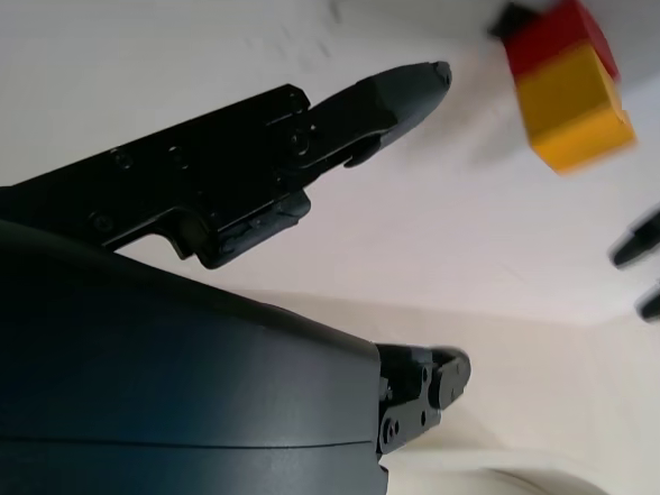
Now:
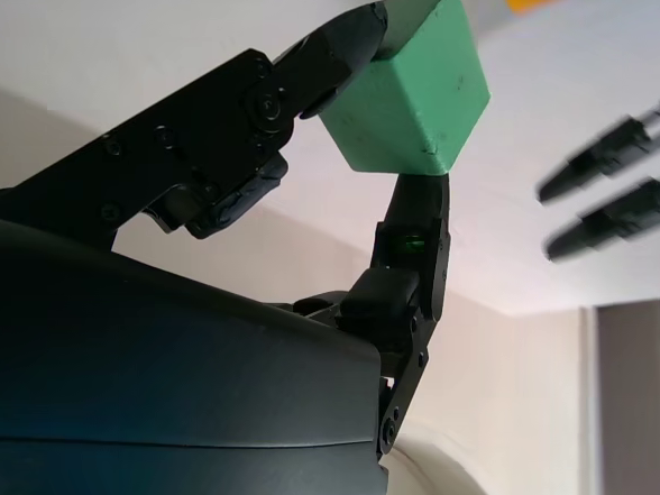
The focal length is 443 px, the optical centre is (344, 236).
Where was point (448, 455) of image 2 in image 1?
[574, 475]
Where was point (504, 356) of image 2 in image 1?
[595, 363]
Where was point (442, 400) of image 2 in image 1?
[551, 424]
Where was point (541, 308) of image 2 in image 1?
[617, 310]
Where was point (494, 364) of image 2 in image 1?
[588, 374]
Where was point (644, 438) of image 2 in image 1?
out of view
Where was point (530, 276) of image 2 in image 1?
[600, 290]
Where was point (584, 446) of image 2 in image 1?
out of view
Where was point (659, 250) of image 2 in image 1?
out of view
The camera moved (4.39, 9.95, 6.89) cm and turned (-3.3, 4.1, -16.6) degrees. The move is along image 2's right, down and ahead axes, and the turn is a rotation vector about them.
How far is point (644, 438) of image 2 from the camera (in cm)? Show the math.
Same point in image 1: out of view, so can't triangulate
Depth ≈ 117.8 cm
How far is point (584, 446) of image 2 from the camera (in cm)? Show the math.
Same point in image 1: out of view, so can't triangulate
Depth ≈ 101.7 cm
